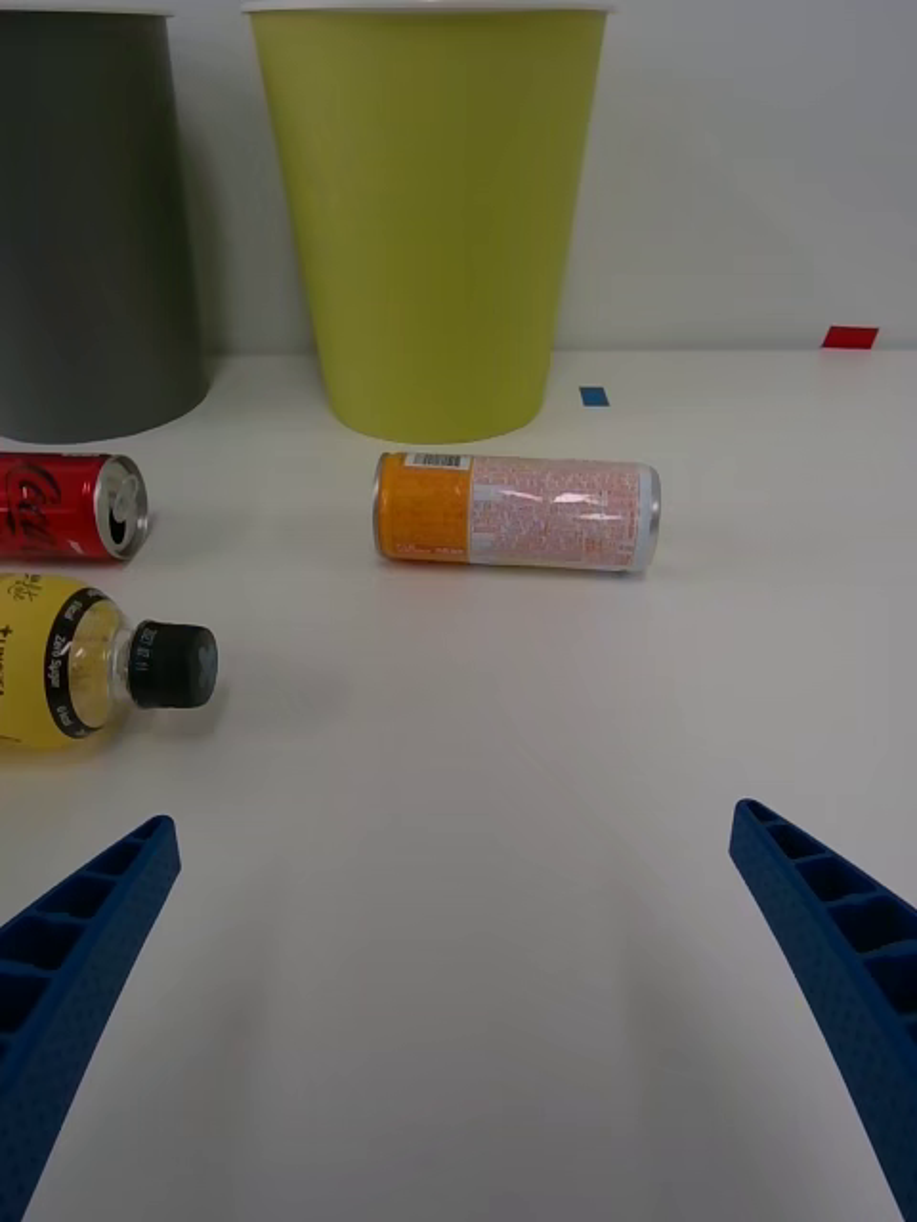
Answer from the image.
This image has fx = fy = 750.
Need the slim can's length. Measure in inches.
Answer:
Roughly 5.1 inches.
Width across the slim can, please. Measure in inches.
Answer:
Roughly 2.0 inches.
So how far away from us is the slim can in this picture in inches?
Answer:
Roughly 13.6 inches.
